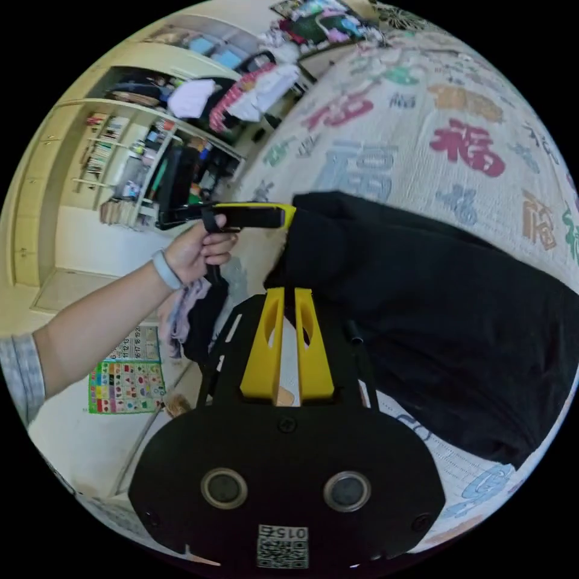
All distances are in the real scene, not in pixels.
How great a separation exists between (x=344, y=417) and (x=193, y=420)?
0.051 m

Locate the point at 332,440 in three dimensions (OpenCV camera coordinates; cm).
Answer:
(1.2, 4.5, 4.0)

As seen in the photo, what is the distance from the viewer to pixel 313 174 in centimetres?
27.8

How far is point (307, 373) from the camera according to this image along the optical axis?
0.067 metres

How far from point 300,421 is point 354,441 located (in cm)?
1.9

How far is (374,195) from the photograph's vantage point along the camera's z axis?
0.205 m

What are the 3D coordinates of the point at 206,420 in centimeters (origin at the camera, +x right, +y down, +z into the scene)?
(-2.9, 4.2, 4.4)

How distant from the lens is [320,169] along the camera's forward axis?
0.268m

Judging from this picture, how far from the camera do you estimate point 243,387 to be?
0.060 meters

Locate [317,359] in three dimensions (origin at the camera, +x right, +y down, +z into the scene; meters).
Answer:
(0.012, 0.029, 0.072)

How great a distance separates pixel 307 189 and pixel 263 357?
311 millimetres

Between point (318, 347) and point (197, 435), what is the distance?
0.061m

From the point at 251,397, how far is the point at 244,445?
0.068 ft

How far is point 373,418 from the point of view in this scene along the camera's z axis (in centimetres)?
4.4

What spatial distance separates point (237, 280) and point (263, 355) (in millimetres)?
326

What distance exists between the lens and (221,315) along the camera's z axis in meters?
0.394

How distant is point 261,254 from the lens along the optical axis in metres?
0.333

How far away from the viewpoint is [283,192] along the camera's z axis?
324mm
